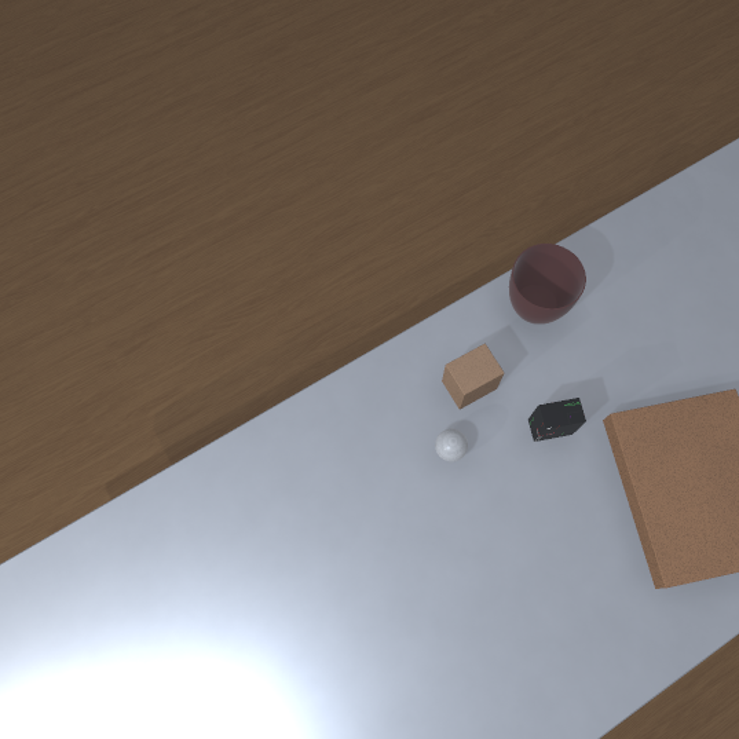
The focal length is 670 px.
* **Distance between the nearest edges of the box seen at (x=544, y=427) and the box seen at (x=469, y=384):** 59 millimetres
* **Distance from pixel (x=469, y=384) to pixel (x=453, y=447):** 83 millimetres
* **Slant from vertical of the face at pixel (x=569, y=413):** 90°
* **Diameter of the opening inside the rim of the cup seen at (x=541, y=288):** 93 millimetres
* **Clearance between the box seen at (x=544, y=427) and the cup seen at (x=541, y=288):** 115 millimetres
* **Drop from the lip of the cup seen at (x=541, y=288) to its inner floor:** 86 millimetres
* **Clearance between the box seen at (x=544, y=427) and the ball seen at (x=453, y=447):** 90 millimetres
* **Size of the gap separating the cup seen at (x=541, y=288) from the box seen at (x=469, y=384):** 73 millimetres
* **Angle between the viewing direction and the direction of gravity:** 19°
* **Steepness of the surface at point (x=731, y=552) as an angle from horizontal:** 0°
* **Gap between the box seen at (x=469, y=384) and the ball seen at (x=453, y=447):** 34 millimetres
